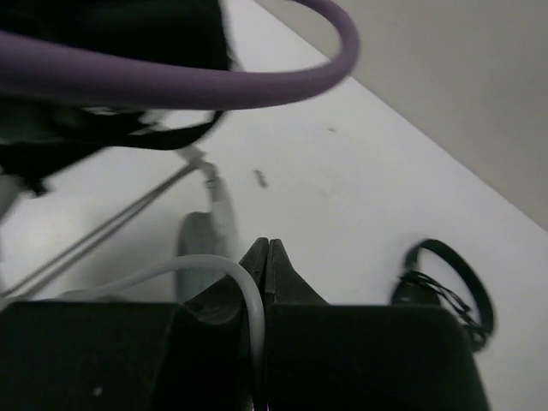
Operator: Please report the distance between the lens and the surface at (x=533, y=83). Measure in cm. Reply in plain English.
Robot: The picture puts the surface at (x=533, y=83) at a depth of 48 centimetres.
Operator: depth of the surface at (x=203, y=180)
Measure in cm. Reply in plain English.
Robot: The z-distance from the camera to the surface at (x=203, y=180) is 45 centimetres.
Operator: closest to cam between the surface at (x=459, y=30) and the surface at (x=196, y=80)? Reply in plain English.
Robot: For the surface at (x=459, y=30) versus the surface at (x=196, y=80), closer to the camera is the surface at (x=196, y=80).
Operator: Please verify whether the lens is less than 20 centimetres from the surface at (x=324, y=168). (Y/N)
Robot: N
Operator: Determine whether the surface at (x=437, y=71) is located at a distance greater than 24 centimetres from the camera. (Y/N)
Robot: Y
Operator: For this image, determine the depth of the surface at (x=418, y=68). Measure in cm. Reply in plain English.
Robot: Looking through the camera, the surface at (x=418, y=68) is about 56 centimetres away.
